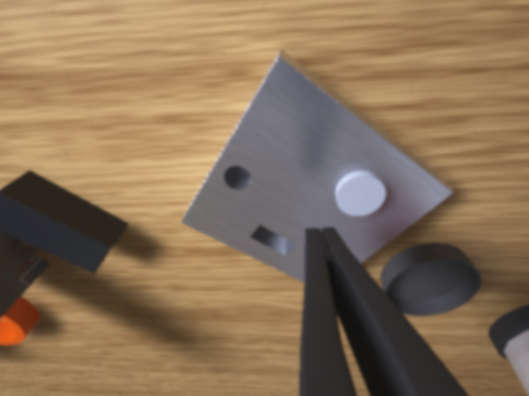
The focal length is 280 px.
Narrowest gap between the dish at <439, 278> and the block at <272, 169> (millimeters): 33
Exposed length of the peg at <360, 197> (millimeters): 6
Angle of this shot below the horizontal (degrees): 55
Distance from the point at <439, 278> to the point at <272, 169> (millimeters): 187
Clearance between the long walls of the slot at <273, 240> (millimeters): 15
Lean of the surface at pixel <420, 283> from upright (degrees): 90
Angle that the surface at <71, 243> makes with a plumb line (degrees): 90
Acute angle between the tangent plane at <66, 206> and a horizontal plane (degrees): 90
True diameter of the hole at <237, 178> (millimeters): 18
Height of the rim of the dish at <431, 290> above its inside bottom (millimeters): 15
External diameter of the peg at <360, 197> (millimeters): 30
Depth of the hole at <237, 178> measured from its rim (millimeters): 16
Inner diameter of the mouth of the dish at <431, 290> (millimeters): 74
